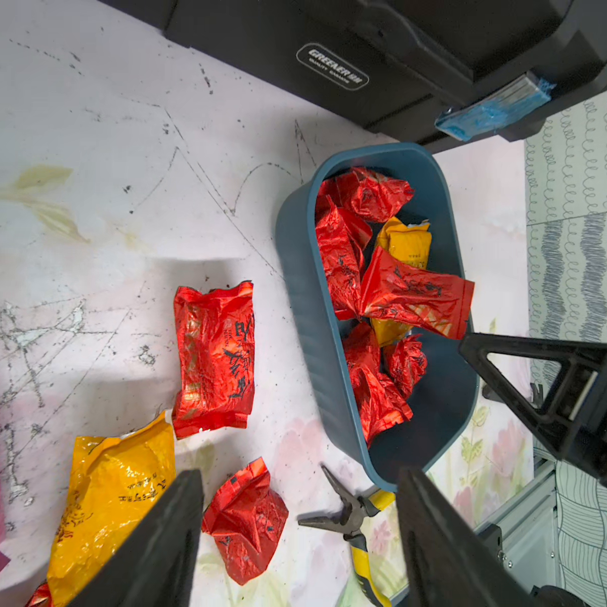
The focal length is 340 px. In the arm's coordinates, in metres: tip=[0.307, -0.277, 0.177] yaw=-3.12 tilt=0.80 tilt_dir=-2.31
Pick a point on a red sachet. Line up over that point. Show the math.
Red sachet: pixel (247, 513)
Going straight down, the gripper lands at: (160, 394)
Gap right in the image ≈ 0.047 m
Gap up in the image ≈ -0.069 m
Image right, in the arm's axes = (cos(yaw), sin(yaw)) = (cos(-3.12), sin(-3.12)) = (-1.000, -0.022)
Image up, in the arm's axes = (-sin(yaw), cos(yaw)) = (0.022, -1.000)
Move = gap right × image right + gap up × image up = 0.047 × (-1.000, -0.022) + (-0.069) × (0.022, -1.000) = (-0.049, 0.068) m
New position = tip + move = (0.307, -0.277) + (-0.049, 0.068) = (0.258, -0.209) m
Length of the move = √((-0.049)² + 0.068²) = 0.084 m
Lined up already (within 0.02 m)? 0.084 ≥ 0.02, so no
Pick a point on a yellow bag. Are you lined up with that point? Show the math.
Yellow bag: pixel (122, 471)
Going straight down, the gripper lands at: (160, 394)
Gap right in the image ≈ -0.027 m
Gap up in the image ≈ -0.027 m
Image right, in the arm's axes = (cos(yaw), sin(yaw)) = (cos(-3.12), sin(-3.12)) = (-1.000, -0.022)
Image up, in the arm's axes = (-sin(yaw), cos(yaw)) = (0.022, -1.000)
Move = gap right × image right + gap up × image up = -0.027 × (-1.000, -0.022) + (-0.027) × (0.022, -1.000) = (0.026, 0.028) m
New position = tip + move = (0.307, -0.277) + (0.026, 0.028) = (0.333, -0.249) m
Length of the move = √(0.026² + 0.028²) = 0.038 m
Lined up (within 0.02 m)? 0.038 ≥ 0.02, so no
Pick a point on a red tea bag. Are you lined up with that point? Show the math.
Red tea bag: pixel (413, 296)
Going straight down, the gripper lands at: (160, 394)
Gap right in the image ≈ 0.171 m
Gap up in the image ≈ 0.064 m
Image right, in the arm's axes = (cos(yaw), sin(yaw)) = (cos(-3.12), sin(-3.12)) = (-1.000, -0.022)
Image up, in the arm's axes = (-sin(yaw), cos(yaw)) = (0.022, -1.000)
Move = gap right × image right + gap up × image up = 0.171 × (-1.000, -0.022) + 0.064 × (0.022, -1.000) = (-0.170, -0.068) m
New position = tip + move = (0.307, -0.277) + (-0.170, -0.068) = (0.137, -0.345) m
Length of the move = √((-0.170)² + (-0.068)²) = 0.183 m
Lined up (within 0.02 m)? 0.183 ≥ 0.02, so no
